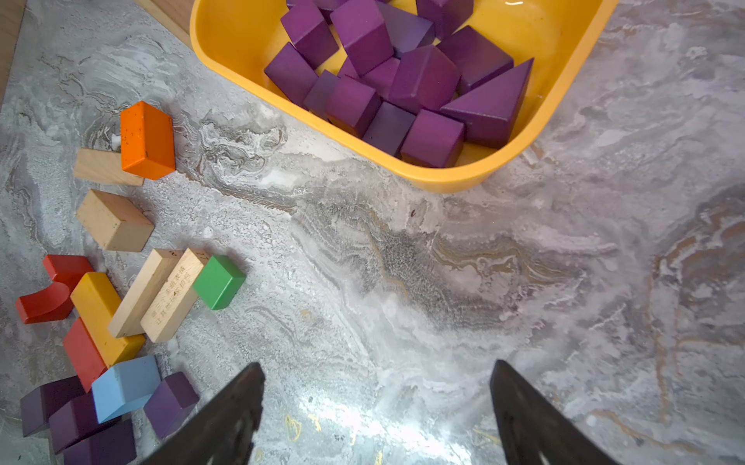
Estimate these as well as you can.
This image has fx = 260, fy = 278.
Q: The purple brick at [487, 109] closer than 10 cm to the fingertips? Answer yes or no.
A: no
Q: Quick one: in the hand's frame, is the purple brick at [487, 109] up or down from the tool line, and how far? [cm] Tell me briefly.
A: It's 7.8 cm up.
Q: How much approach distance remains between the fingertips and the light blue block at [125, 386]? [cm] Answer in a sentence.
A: Ignoring sideways offset, the light blue block at [125, 386] is ahead of the fingertips along the tool axis by 6.6 cm.
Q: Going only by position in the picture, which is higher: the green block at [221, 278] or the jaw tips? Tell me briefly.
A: In the picture, the green block at [221, 278] appears higher than the jaw tips.
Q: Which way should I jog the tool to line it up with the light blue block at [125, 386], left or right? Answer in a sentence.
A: To reach the light blue block at [125, 386], the hand has to go left.
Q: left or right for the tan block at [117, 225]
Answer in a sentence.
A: Horizontally, the tan block at [117, 225] is offset from the gripper to the left.
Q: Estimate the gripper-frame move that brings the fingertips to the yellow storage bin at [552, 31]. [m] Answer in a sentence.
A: Move the gripper 0.117 m to the right, 0.119 m up and 0.147 m forward.
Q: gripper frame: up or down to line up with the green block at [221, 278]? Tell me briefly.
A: It's down.
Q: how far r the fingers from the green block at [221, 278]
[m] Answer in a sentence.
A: The distance from the fingertips to the green block at [221, 278] is 0.165 m.
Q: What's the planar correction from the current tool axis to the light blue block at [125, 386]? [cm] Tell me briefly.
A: Move 19.3 cm to the left and 10.6 cm down.
